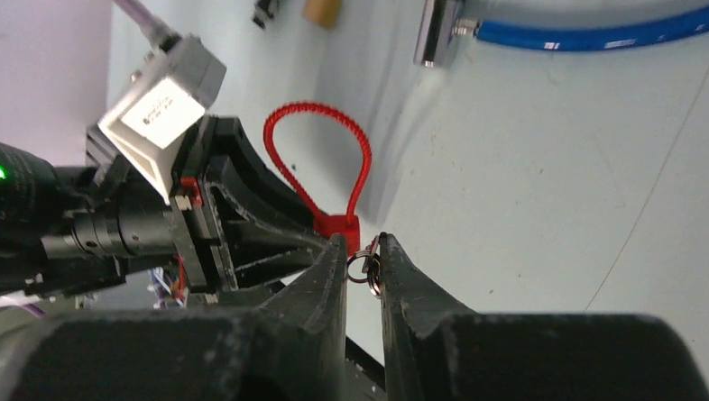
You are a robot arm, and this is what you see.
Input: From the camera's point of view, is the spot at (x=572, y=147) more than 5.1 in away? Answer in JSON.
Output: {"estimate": true}
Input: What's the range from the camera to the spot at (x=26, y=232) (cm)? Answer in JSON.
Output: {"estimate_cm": 20.4}
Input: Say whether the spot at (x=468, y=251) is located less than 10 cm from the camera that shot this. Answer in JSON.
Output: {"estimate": false}
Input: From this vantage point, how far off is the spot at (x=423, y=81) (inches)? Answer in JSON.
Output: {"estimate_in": 10.4}
